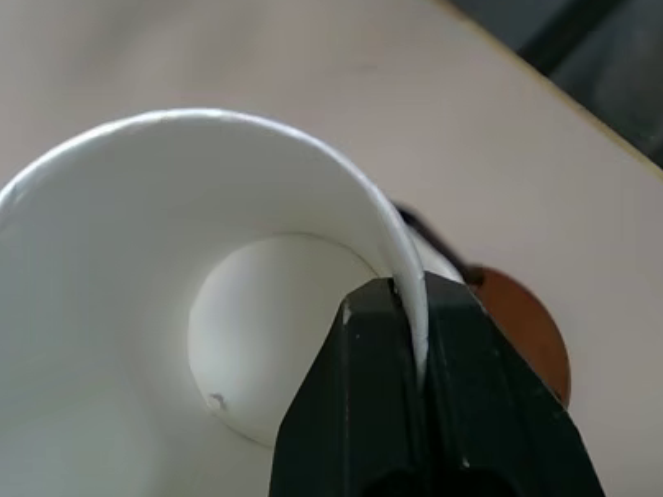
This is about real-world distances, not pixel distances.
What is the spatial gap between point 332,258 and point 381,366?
0.223ft

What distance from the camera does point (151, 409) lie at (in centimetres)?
12.8

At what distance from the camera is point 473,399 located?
0.214ft

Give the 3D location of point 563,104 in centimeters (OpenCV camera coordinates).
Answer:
(11.2, -7.0, 31.0)

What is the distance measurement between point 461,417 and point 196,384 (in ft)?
0.30

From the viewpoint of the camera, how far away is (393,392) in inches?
2.60

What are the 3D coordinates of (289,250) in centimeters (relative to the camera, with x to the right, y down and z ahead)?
(-0.9, 0.0, 13.9)

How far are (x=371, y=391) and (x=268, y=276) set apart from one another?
76 mm

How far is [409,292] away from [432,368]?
0.038 feet

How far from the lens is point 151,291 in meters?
0.13

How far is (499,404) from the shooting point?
65 mm

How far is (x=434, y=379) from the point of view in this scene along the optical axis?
0.223ft

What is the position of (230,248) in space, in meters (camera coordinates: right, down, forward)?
(-0.022, 0.000, 0.140)

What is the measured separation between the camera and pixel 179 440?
0.13 m

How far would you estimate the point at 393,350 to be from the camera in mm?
71

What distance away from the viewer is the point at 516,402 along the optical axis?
0.07 meters
